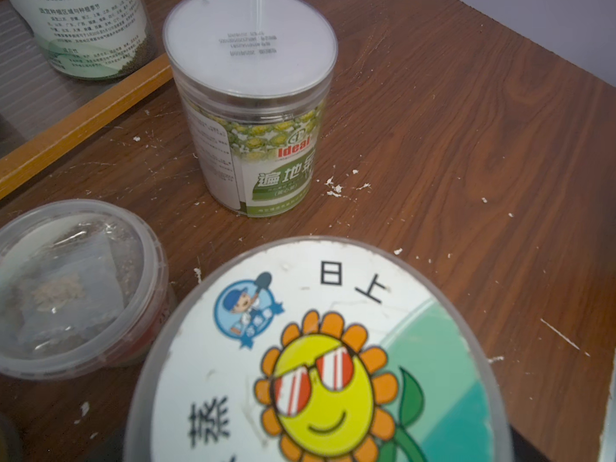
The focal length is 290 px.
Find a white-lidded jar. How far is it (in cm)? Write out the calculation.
Location: (249, 43)
Edge pixels: (187, 118), (331, 76)
Size in pixels = sqrt((331 - 187)^2 + (118 - 76)^2) = 150 px
Physical size ≈ 7.7 cm
Distance = focal length * physical size / size in pixels = 290 * 7.7 / 150 = 14.9 cm
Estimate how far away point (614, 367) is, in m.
0.205
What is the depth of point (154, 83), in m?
0.227
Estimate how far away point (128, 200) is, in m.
0.202
